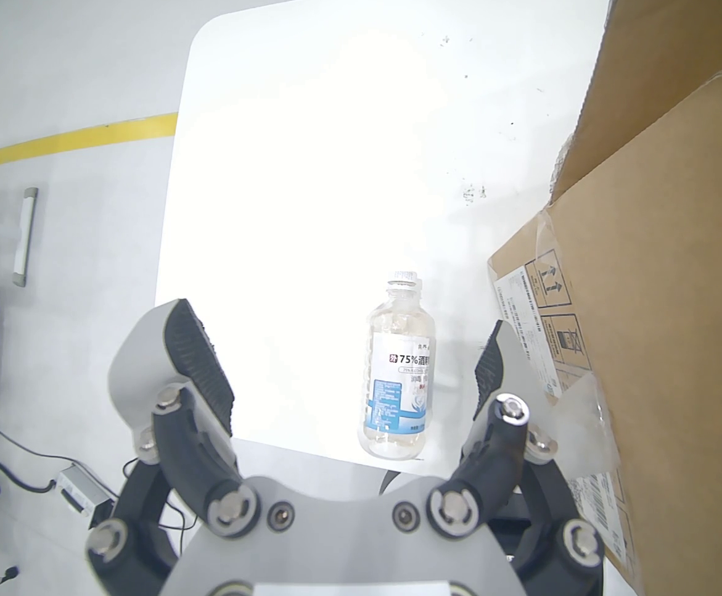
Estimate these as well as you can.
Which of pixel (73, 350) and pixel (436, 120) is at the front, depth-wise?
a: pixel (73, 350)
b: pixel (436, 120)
b
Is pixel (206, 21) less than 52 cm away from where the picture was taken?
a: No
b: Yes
a
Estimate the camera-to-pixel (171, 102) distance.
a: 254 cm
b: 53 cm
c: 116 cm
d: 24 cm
c
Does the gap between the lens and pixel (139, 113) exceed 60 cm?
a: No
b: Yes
b
